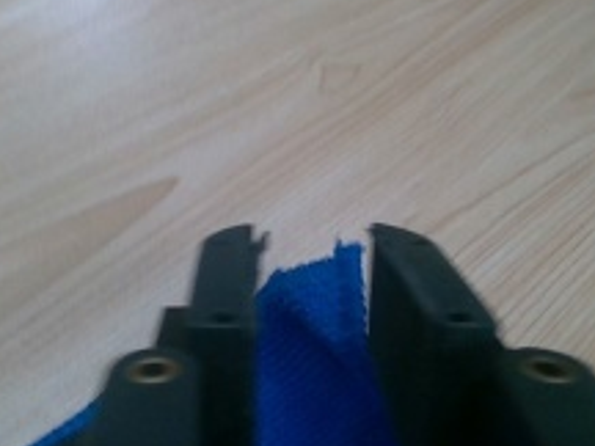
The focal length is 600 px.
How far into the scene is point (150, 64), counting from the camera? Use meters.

0.189 m

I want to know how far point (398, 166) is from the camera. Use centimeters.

19.5 cm

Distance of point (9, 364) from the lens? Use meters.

0.129 m

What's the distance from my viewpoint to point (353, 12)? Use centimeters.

23.2 cm

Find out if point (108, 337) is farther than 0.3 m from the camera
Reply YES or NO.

NO

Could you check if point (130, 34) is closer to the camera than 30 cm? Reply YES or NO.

YES

